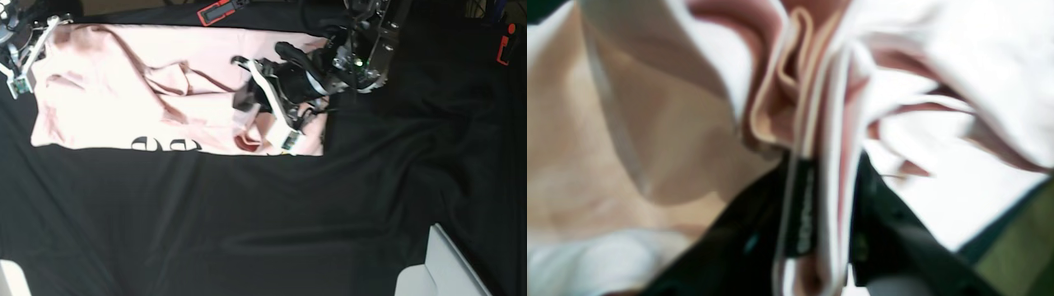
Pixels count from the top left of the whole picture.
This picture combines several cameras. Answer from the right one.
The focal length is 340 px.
the T-shirt at <538, 158> to pixel <928, 140> straight line (centimetres) = 19
pixel <890, 151> to pixel <912, 257> straight line (centimetres) = 14
pixel <533, 207> to pixel <749, 206> straight line (centimetres) = 10
the T-shirt at <538, 158> camera depth (centimetres) = 14
pixel <890, 151> camera range (centimetres) = 20
depth at pixel <928, 140> (centimetres) = 21
pixel <912, 257> observed depth (centimetres) = 6
pixel <1031, 45> depth beyond pixel <533, 207> (centimetres) = 9
